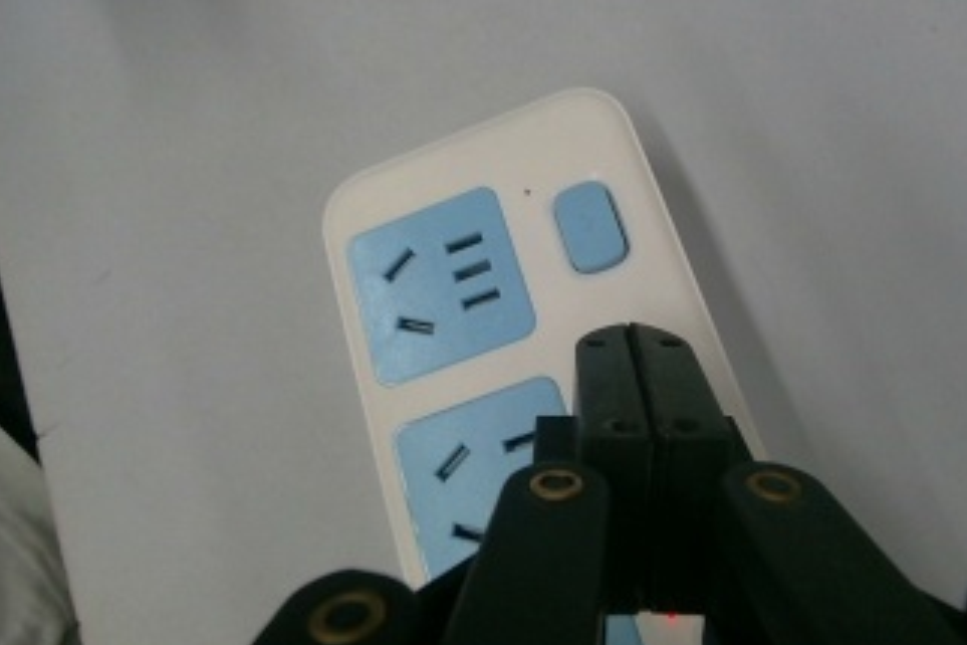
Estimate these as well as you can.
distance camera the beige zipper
This photo doesn't show any beige zipper.
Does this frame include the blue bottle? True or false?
false
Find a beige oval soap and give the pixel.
No beige oval soap in view, so I can't say.
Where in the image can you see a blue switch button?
(591, 227)
